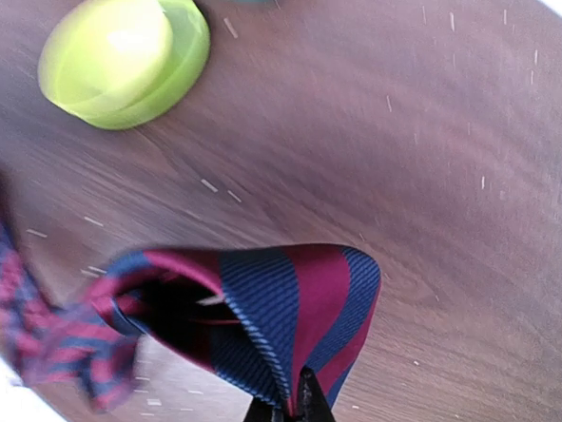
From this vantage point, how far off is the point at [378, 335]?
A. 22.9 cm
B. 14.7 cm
A

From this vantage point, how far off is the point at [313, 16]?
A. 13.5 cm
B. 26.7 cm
B

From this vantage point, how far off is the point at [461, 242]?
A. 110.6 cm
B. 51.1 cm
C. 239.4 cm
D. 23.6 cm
D

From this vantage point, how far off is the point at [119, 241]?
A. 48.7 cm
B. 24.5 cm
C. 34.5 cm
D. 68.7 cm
B

